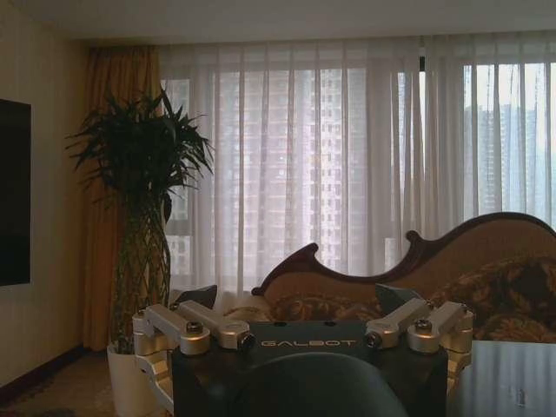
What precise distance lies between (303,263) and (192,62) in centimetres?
178.9

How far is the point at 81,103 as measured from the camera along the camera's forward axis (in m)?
2.48

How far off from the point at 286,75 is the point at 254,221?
112.7 cm

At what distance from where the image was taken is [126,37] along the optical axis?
233.0cm

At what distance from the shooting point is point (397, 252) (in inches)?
97.32

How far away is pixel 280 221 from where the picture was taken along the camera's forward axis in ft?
8.36

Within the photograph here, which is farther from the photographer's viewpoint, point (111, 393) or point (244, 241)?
point (244, 241)

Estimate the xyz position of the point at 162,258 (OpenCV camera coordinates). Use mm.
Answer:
(-660, 258, 1927)

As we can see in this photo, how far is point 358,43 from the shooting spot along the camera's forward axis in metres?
2.52

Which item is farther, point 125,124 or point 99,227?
point 99,227

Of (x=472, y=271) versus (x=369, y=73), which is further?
(x=369, y=73)

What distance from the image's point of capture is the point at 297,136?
8.356ft

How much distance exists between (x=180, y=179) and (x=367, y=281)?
1.20 meters

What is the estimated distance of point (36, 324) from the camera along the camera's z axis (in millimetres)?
2138

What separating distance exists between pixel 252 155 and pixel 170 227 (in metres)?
0.83

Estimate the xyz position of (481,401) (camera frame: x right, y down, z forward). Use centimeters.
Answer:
(26.3, 24.5, 43.9)

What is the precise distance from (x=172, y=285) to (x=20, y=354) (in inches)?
38.85

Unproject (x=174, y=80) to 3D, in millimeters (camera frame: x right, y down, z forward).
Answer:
(-812, -1026, 2636)

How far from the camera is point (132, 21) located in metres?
2.10

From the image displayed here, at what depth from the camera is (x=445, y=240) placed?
1883mm

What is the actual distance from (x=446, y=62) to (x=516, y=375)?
8.363ft
